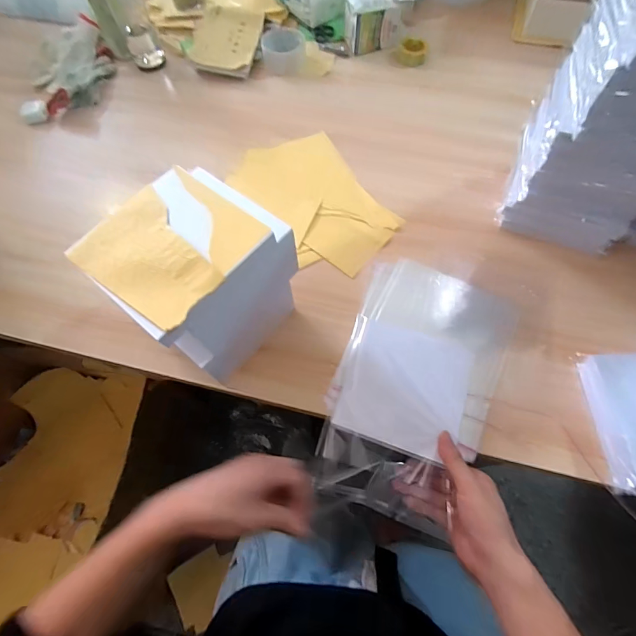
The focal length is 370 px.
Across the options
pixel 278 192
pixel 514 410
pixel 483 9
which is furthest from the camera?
pixel 483 9

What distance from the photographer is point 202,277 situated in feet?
1.154

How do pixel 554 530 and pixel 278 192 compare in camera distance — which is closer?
pixel 278 192

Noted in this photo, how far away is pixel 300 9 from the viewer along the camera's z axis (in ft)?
2.677

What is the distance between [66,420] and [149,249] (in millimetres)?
938

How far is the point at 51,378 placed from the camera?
102.6 cm

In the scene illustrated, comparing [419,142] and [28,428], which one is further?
[28,428]

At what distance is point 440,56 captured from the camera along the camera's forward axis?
795mm

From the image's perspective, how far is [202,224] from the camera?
1.257 feet

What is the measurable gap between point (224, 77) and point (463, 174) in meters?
0.544

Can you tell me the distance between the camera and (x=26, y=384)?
986 millimetres

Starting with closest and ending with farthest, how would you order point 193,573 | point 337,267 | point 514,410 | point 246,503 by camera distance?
point 246,503, point 514,410, point 337,267, point 193,573

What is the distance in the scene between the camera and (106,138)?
2.431 ft

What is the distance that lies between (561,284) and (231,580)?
2.151 feet

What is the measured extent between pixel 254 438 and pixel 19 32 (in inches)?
54.48

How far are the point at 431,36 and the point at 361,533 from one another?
1.026 meters

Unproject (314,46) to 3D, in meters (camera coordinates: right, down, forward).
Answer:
(-0.008, -0.601, 0.805)

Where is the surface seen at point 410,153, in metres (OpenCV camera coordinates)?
(0.167, -0.296, 0.654)

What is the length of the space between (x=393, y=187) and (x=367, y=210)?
3.97 inches

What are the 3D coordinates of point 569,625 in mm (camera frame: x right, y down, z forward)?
(222, 271, 326)

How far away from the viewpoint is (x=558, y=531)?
44.18 inches

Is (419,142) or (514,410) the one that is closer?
(514,410)

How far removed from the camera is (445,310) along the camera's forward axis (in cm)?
53.4
